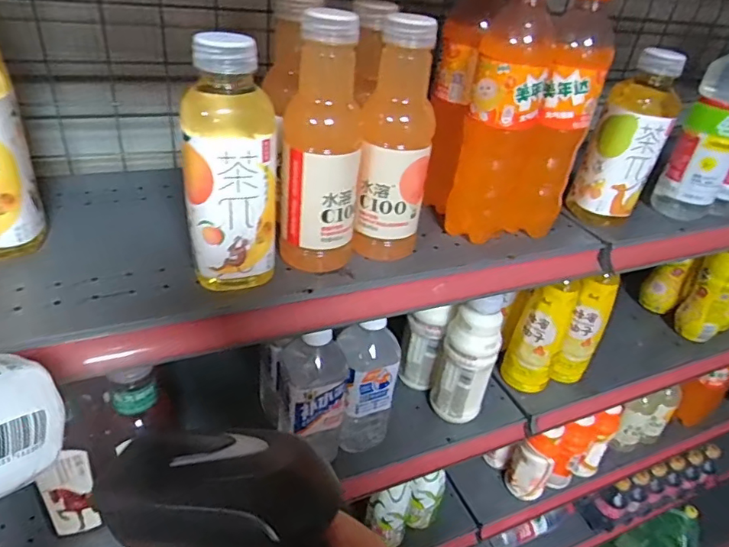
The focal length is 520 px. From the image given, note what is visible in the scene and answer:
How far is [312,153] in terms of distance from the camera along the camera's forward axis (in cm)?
40.1

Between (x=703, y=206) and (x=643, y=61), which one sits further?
(x=703, y=206)

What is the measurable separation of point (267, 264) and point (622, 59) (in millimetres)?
706

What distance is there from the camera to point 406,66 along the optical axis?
15.84 inches

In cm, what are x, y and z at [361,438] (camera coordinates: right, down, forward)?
(-0.4, 20.3, 63.9)

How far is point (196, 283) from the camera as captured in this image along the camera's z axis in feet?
1.363

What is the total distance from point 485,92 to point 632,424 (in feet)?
2.710

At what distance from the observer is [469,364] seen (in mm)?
627

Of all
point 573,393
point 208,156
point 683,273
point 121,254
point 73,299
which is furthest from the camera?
point 683,273

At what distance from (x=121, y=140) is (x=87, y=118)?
0.128ft

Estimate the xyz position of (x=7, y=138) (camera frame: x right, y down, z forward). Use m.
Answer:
(-0.258, -0.097, 0.375)

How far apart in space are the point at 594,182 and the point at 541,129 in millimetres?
131

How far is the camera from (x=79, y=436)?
18.43 inches

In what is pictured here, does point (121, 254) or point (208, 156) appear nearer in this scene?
point (208, 156)

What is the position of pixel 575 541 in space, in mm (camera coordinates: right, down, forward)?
(492, 624, 1207)

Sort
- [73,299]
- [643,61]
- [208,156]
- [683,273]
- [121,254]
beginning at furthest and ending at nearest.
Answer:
[683,273]
[643,61]
[121,254]
[73,299]
[208,156]

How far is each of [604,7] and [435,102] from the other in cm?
16.2

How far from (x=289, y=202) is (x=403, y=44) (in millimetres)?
149

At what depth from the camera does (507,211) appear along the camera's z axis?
525 millimetres

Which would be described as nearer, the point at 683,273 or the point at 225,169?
the point at 225,169

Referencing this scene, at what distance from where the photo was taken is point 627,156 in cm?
53.7

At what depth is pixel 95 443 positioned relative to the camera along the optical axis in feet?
1.533

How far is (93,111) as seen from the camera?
1.785 ft
